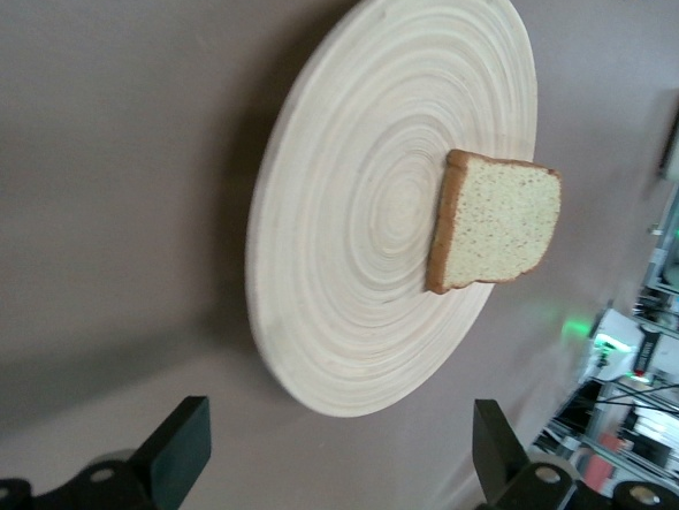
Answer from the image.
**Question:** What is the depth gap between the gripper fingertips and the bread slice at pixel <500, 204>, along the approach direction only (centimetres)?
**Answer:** about 21.1 cm

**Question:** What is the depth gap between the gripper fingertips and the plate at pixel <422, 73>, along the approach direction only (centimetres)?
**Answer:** about 12.6 cm

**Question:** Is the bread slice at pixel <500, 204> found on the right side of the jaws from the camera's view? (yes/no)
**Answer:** yes

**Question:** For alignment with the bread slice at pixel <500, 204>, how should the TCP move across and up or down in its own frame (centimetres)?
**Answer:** right: 11.6 cm / up: 7.2 cm

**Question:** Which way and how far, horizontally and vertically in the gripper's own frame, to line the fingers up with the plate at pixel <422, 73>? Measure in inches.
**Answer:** right: 1.6 in / up: 6.1 in

